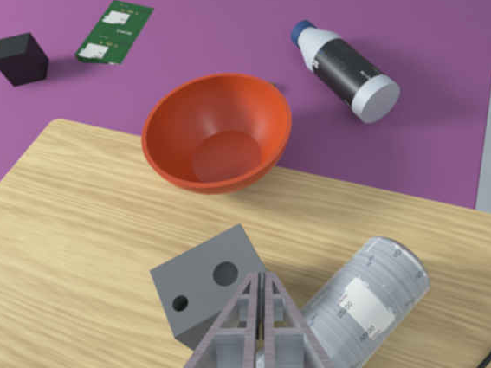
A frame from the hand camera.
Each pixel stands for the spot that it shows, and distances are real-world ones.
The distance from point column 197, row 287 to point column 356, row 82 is 25 cm.
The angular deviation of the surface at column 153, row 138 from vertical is 18°.
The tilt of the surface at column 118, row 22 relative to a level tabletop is 12°.
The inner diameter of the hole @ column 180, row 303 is 1 cm.
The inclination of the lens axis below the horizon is 55°.
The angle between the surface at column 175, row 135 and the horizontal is 56°.
